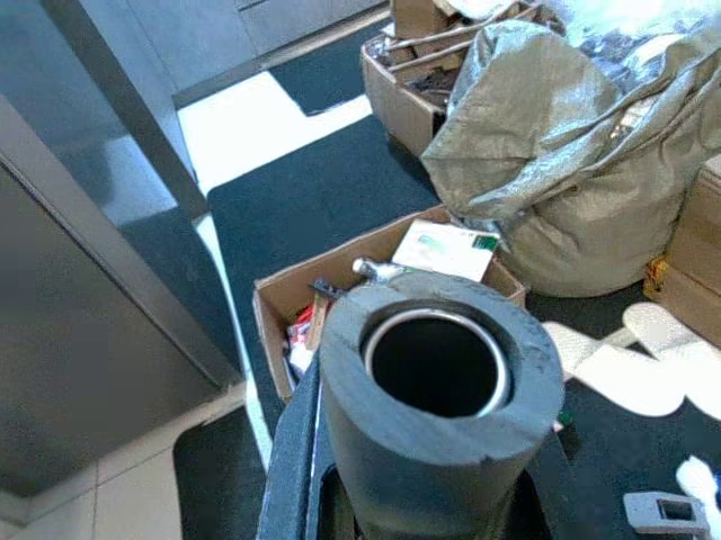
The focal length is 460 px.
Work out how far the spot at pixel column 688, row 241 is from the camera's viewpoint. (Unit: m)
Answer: 0.765 m.
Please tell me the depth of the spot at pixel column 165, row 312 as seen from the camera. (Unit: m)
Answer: 0.834 m.
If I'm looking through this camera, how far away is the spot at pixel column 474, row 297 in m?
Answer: 0.069 m.
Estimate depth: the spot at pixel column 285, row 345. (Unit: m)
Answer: 0.964 m.
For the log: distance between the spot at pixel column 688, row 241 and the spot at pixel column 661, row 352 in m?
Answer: 0.206 m.
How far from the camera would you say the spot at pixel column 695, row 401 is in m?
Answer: 0.752 m.
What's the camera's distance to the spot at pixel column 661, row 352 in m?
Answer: 0.821 m.
